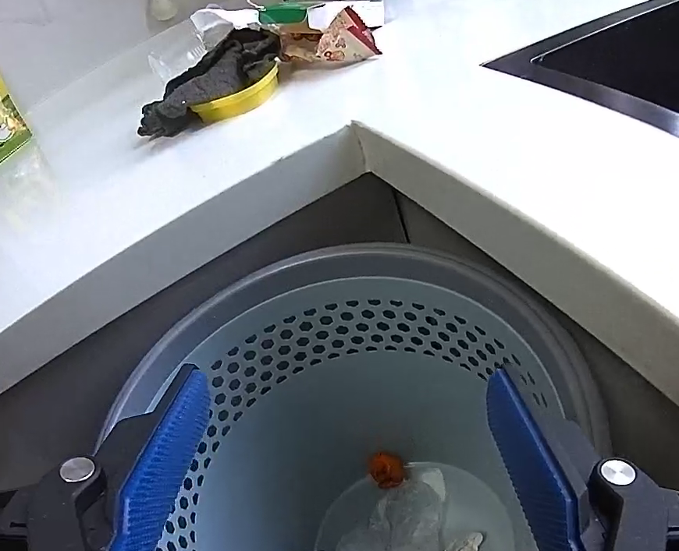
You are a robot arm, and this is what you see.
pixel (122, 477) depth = 74 mm.
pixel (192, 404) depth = 106 mm.
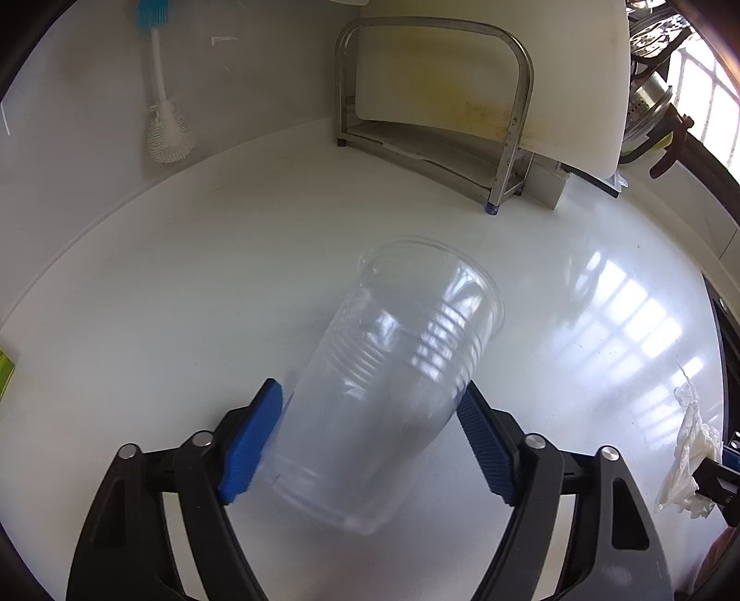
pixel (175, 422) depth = 115 mm.
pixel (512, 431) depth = 77 mm.
